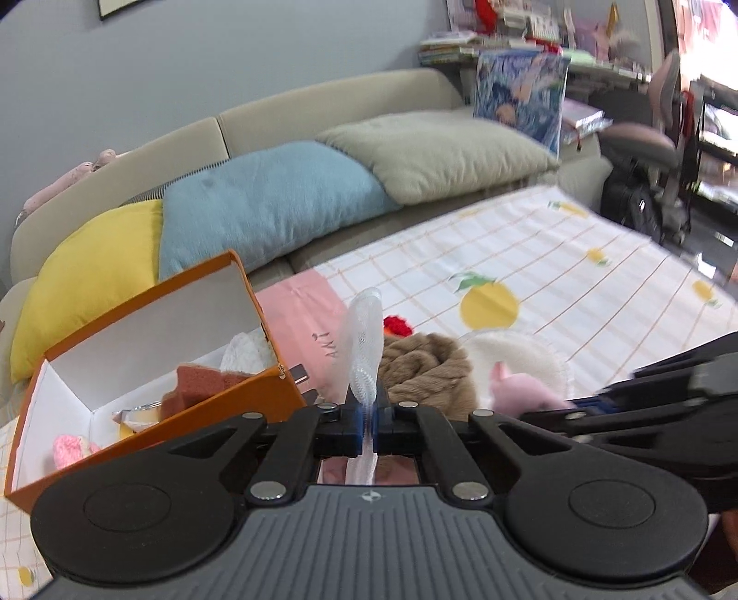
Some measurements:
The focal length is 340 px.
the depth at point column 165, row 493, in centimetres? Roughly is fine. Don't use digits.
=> Five centimetres.
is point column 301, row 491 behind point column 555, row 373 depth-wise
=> Nope.
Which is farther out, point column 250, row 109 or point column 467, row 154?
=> Point column 250, row 109.
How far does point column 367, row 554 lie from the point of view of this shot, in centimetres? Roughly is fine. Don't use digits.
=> Four centimetres.
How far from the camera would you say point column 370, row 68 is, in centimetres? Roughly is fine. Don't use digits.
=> One hundred twenty-two centimetres.
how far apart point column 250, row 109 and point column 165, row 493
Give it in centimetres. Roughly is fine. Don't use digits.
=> One hundred twenty-five centimetres.
